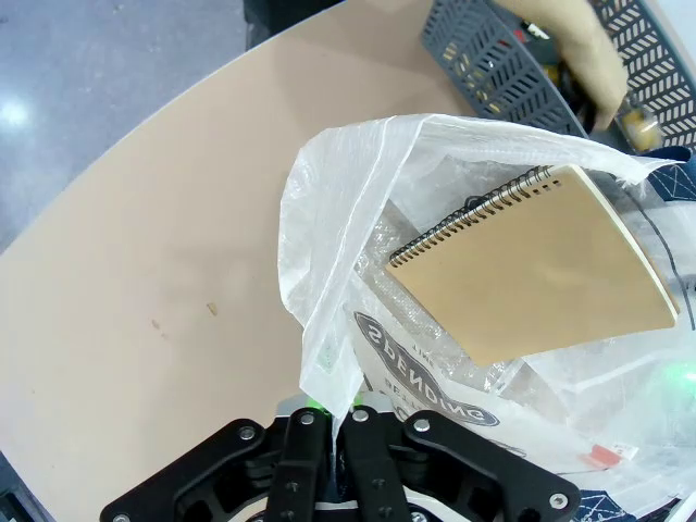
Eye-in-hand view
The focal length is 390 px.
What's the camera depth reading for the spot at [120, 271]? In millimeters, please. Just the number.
337
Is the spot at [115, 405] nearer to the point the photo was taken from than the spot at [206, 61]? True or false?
True
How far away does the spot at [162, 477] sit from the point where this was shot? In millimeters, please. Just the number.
79
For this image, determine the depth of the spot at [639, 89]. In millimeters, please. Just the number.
321
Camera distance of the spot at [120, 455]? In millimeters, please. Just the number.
339
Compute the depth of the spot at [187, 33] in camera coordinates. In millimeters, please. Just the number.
1185
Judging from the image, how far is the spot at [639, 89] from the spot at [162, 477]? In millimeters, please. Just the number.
508
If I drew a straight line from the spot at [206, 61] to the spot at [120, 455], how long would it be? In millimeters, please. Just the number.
1286
